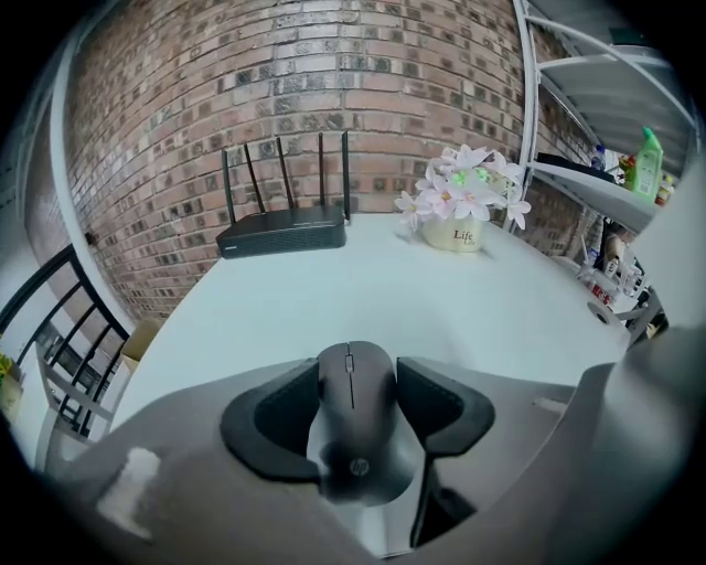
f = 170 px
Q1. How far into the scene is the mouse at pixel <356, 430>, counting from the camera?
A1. 6.9cm

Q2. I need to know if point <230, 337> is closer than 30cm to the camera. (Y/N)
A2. Y

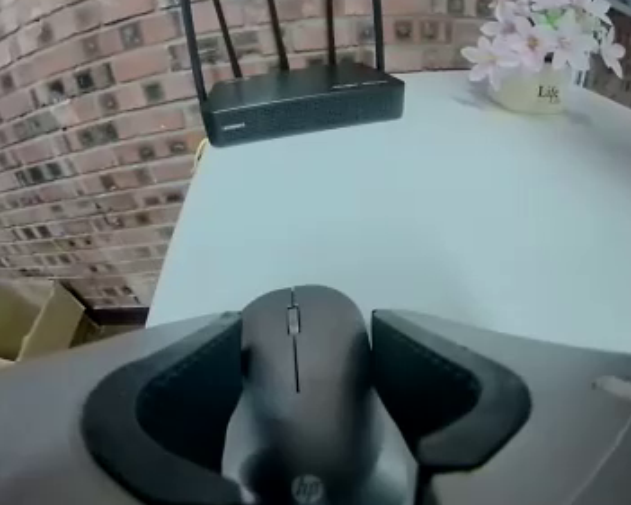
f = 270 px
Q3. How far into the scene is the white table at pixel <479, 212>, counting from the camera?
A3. 18.5cm

